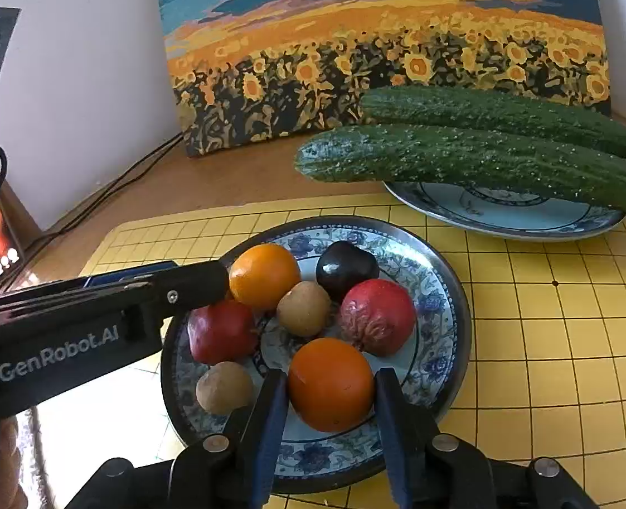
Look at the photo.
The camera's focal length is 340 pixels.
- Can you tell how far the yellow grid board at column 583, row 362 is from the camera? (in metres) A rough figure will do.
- Estimated at 0.11 metres.
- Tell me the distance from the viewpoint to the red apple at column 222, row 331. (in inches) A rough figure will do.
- About 6 inches.
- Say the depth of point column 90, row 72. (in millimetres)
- It's about 361 millimetres away.
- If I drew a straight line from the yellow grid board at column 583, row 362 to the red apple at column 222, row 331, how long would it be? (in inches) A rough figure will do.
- Looks like 6 inches.
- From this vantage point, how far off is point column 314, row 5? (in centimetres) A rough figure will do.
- Depth: 29 centimetres.
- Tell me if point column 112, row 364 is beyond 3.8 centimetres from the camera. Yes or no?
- Yes.
